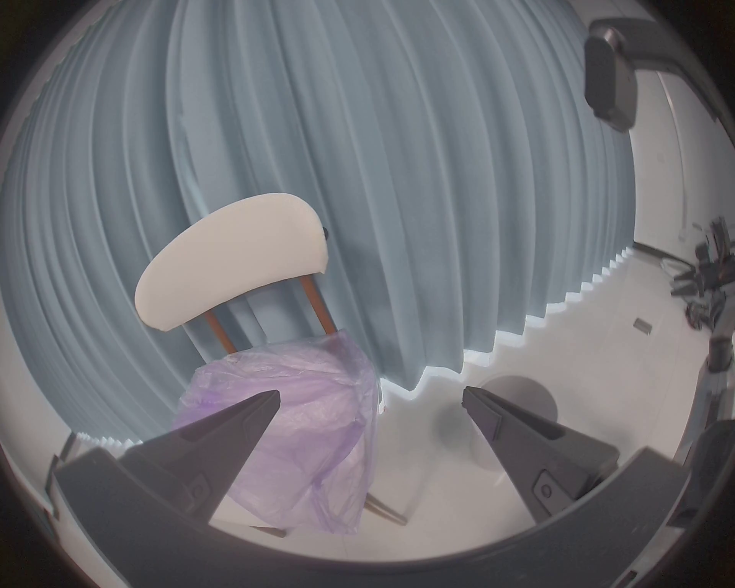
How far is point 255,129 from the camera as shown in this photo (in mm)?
350

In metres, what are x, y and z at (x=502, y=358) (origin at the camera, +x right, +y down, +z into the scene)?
(0.597, 0.283, 0.754)

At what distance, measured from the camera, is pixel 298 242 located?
1.104 ft

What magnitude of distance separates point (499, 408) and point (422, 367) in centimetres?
77.0

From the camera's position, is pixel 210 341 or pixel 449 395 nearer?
pixel 210 341

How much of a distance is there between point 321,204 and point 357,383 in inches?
17.30

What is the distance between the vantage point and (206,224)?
1.120 ft

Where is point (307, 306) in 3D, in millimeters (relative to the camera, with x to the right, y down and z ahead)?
(-175, 33, 566)

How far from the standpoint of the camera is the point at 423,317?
67.2 cm

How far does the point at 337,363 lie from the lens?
383mm

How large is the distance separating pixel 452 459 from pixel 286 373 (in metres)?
0.571

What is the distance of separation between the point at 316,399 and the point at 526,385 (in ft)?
1.734

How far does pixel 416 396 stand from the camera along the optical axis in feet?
2.430

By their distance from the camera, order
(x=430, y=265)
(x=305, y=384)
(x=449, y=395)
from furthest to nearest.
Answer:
(x=449, y=395)
(x=430, y=265)
(x=305, y=384)

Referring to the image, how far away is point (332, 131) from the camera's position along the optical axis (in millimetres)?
381

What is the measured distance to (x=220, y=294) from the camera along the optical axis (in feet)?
1.321

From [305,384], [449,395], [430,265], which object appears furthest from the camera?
[449,395]

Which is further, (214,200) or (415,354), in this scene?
(415,354)

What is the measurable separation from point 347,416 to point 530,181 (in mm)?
847

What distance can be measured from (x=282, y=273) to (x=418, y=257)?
388mm

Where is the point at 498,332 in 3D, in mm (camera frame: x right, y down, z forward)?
(617, 179, 822)

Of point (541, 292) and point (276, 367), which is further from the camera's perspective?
point (541, 292)

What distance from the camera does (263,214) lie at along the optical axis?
1.092ft
